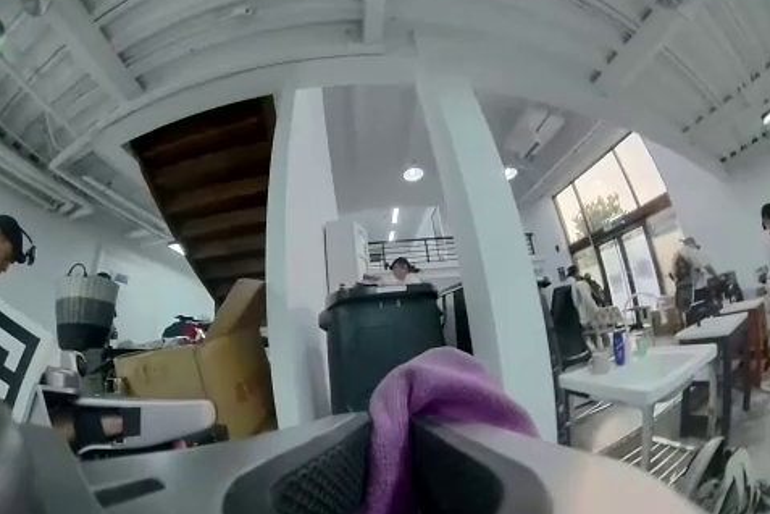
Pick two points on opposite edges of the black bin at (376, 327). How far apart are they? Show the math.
True size ≈ 52.2 cm
Opposite edges: (328, 353), (443, 336)
Size in pixels = √((443 − 328)² + (353 − 336)²) = 116 px
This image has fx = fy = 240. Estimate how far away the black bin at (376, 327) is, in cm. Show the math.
Depth = focal length × true size ÷ size in pixels = 240 × 52.2 ÷ 116 = 108.0 cm
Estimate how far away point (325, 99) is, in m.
2.461
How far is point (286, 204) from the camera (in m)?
1.065
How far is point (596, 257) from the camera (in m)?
4.770
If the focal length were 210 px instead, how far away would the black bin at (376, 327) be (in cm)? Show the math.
Depth = focal length × true size ÷ size in pixels = 210 × 52.2 ÷ 116 = 94.5 cm
